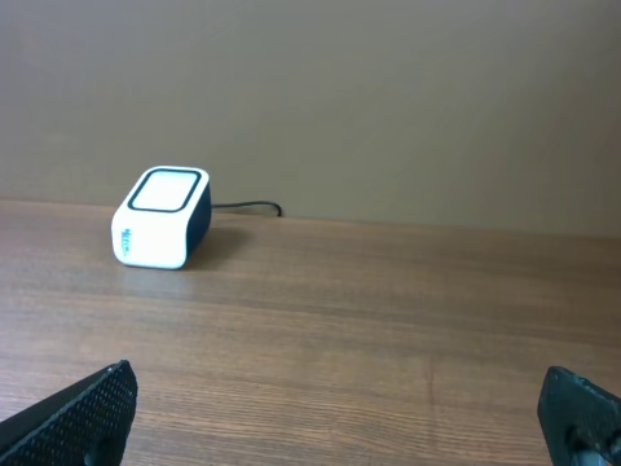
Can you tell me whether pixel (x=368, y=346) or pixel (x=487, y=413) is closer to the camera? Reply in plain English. Closer: pixel (x=487, y=413)
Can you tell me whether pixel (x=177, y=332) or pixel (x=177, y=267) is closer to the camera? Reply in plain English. Closer: pixel (x=177, y=332)
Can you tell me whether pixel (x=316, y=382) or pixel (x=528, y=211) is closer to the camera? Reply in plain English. Closer: pixel (x=316, y=382)
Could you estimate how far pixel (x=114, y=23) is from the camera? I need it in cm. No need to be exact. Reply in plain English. Roughly 56 centimetres.
